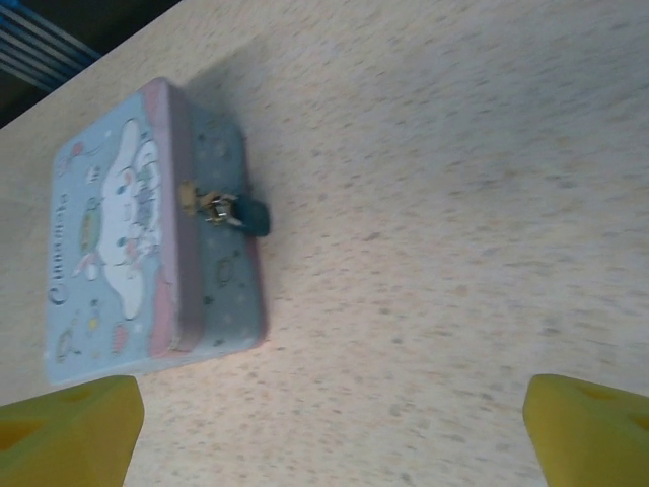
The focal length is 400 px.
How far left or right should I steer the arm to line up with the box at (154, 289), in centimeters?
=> Left 9.3cm
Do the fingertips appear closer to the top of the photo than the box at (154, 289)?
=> No
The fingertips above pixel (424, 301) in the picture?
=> No
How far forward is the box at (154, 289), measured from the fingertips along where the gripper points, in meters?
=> 0.111m
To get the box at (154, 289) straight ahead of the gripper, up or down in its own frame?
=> Down
